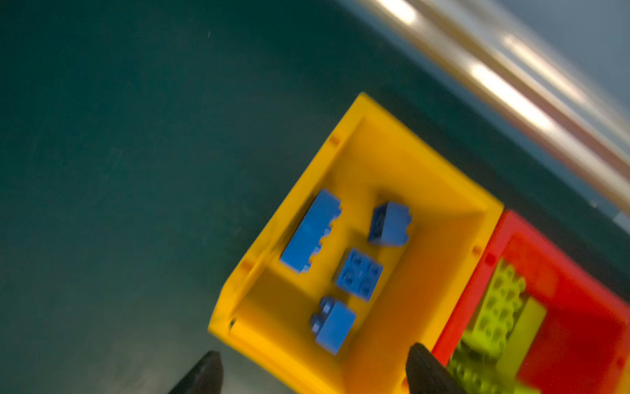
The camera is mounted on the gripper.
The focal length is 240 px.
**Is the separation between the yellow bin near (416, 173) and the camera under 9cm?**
no

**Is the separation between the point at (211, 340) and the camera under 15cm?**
no

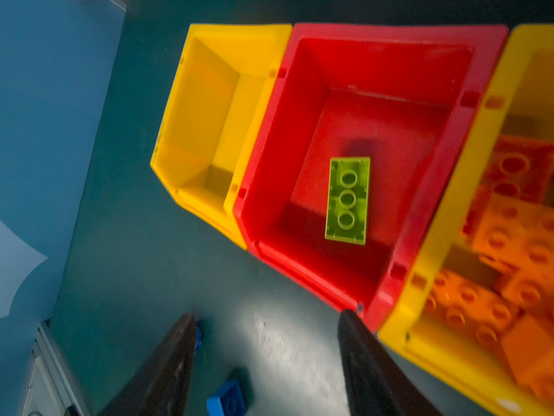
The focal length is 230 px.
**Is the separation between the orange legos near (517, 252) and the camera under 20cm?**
yes

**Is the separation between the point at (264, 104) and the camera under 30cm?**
yes

